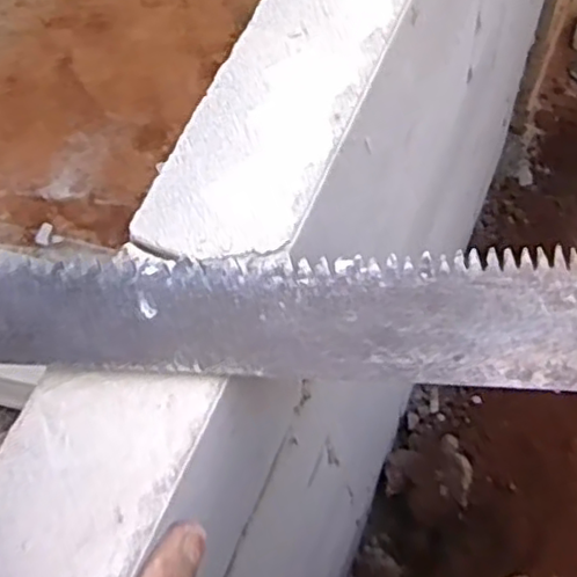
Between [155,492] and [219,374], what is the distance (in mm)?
51

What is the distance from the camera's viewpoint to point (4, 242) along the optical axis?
2.77 m

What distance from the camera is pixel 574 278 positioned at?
33.4cm

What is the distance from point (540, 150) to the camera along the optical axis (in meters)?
2.42

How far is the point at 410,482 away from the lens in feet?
6.09

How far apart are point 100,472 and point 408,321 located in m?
0.14

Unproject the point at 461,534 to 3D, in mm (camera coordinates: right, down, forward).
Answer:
(406, 560, 1783)

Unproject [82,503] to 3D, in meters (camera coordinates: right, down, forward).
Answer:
(-0.080, 0.083, 0.322)

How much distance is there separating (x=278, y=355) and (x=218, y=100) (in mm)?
138

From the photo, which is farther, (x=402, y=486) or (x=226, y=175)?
(x=402, y=486)

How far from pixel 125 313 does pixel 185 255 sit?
37mm

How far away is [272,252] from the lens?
0.35 m

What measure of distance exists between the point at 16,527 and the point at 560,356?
0.759 feet

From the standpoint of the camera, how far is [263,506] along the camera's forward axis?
51.7cm

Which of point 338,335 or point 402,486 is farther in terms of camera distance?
point 402,486

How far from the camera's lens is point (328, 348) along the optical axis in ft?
1.08

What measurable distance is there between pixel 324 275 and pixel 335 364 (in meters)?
0.04

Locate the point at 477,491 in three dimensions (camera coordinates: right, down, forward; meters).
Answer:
(0.433, 0.453, 1.727)

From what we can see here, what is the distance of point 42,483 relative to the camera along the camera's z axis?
325 mm

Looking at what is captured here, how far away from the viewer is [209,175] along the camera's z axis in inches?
14.25
